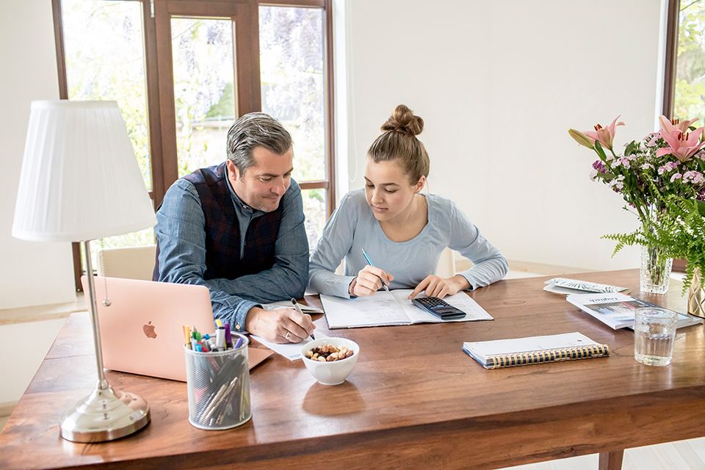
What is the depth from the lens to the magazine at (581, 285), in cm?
198.3
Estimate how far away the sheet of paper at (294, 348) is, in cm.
146.6
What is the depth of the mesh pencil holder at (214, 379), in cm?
111.0
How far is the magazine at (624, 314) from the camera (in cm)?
174.7
